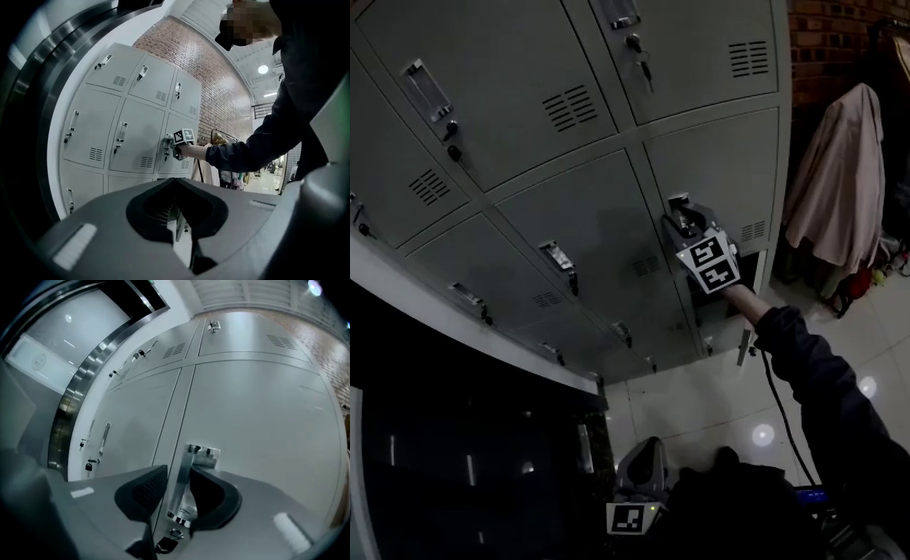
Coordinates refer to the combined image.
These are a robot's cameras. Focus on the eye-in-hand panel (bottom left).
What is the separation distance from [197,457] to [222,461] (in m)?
0.029

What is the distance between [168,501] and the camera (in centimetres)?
9.2

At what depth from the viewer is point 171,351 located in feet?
0.729

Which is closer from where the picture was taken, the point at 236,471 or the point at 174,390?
the point at 236,471

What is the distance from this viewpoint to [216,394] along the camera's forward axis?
110mm

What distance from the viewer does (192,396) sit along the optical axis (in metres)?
0.128

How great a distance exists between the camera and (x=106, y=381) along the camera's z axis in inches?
18.84

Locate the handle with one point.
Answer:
[181,476]

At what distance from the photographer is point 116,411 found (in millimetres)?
253

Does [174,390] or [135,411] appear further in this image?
[135,411]

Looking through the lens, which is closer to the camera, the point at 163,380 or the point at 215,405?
the point at 215,405

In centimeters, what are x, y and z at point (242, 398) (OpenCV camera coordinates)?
(8.5, -2.8, 9.1)

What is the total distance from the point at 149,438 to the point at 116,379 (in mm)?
498

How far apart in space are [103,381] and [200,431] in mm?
687

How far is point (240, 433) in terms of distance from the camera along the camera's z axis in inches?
3.13

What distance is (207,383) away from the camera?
12.3 centimetres

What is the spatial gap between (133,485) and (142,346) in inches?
29.41

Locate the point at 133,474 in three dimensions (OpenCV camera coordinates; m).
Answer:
(-0.038, 0.049, 0.066)
